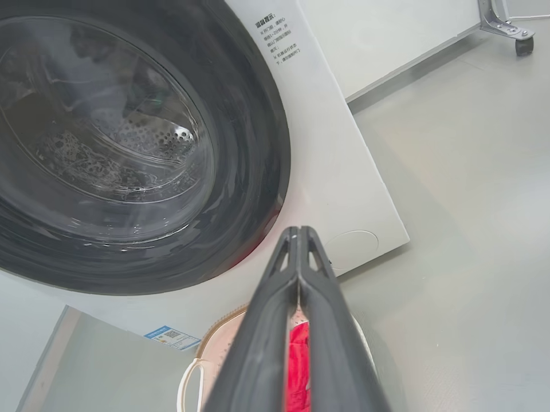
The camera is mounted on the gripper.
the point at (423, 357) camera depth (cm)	41
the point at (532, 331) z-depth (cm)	34
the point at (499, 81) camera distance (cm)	73
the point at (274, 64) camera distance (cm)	34
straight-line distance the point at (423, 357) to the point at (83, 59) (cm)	61
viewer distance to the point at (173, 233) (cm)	46
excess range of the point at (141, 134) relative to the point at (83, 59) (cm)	8
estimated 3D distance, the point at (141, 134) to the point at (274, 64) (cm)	22
